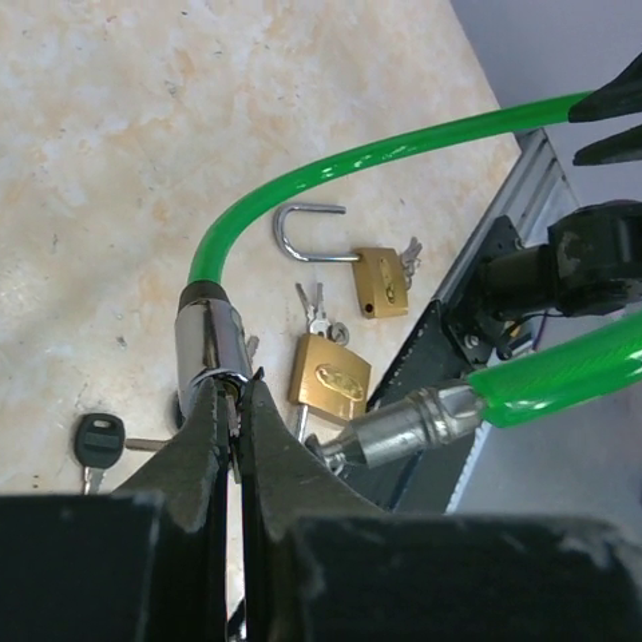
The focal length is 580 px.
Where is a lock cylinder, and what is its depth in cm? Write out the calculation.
Pixel: (206, 324)
Opposite edges: (175, 349), (245, 345)
Span in the image = √((245 − 175)² + (349 − 345)²) = 70 px
Physical span ≈ 2.0 cm
Depth = focal length × physical span ÷ span in the image = 580 × 2.0 ÷ 70 = 16.6 cm
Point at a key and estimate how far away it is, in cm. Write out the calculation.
Pixel: (100, 434)
Opposite edges: (72, 451), (120, 457)
Span in the image = √((120 − 72)² + (457 − 451)²) = 48 px
Physical span ≈ 2.5 cm
Depth = focal length × physical span ÷ span in the image = 580 × 2.5 ÷ 48 = 30.2 cm
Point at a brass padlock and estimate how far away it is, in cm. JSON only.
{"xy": [384, 268], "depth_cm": 46.2}
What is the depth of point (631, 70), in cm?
21.9
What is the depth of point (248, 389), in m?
0.14
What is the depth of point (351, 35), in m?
0.52
